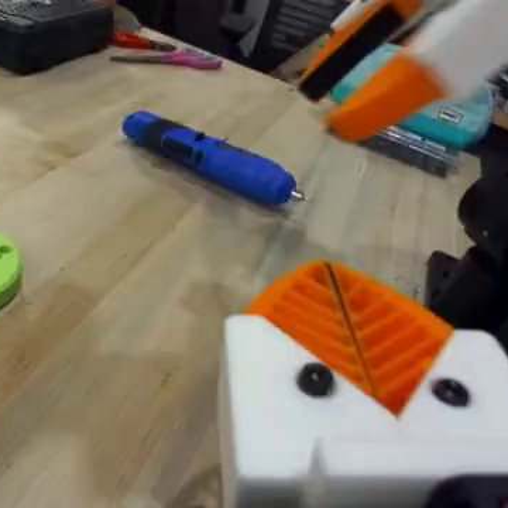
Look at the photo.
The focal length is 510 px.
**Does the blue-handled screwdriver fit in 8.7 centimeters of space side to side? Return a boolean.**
True

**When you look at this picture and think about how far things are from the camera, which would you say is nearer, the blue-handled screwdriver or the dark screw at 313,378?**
dark screw

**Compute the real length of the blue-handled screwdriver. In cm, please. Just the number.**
22.2

